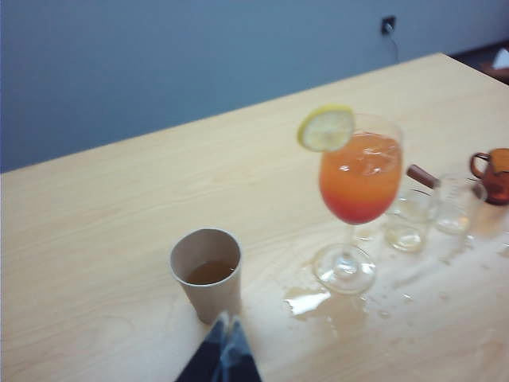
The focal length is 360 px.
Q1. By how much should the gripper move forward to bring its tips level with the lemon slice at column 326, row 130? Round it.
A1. 24 cm.

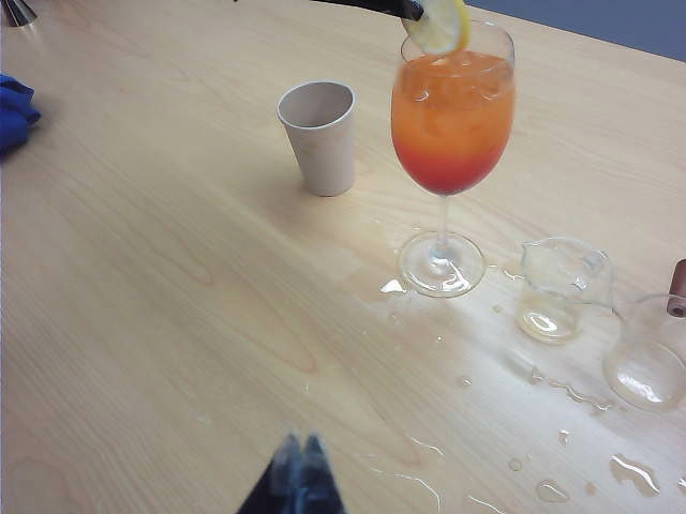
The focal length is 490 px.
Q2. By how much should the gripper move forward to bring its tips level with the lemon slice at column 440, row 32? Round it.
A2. 26 cm.

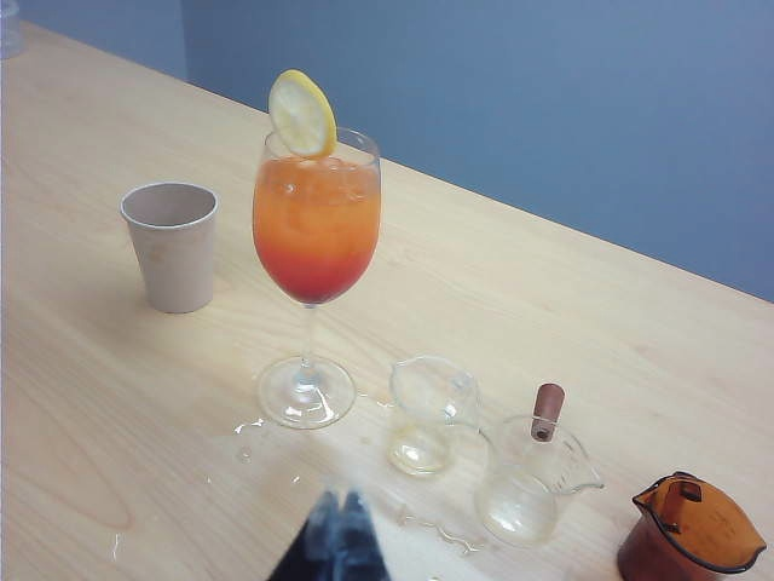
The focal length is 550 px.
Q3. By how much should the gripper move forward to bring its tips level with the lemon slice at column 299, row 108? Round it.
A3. 27 cm.

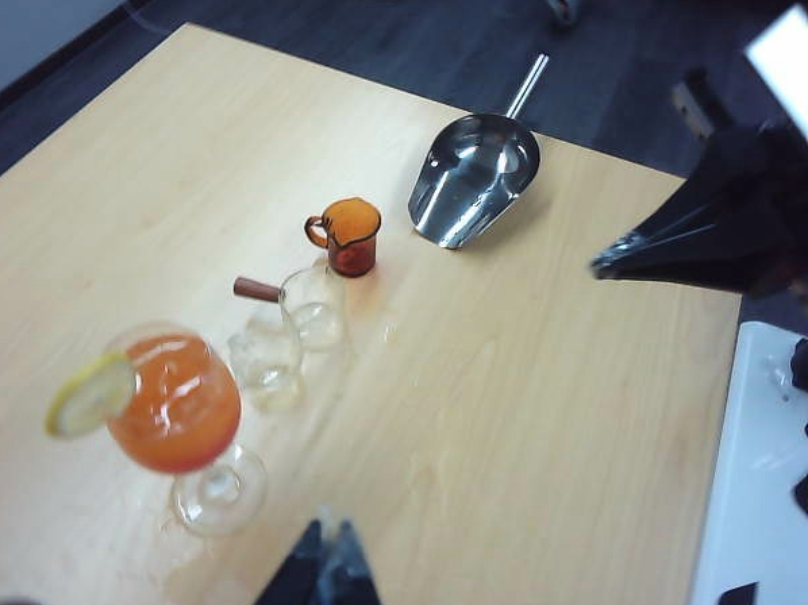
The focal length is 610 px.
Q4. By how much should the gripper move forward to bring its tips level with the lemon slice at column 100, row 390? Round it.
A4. 20 cm.

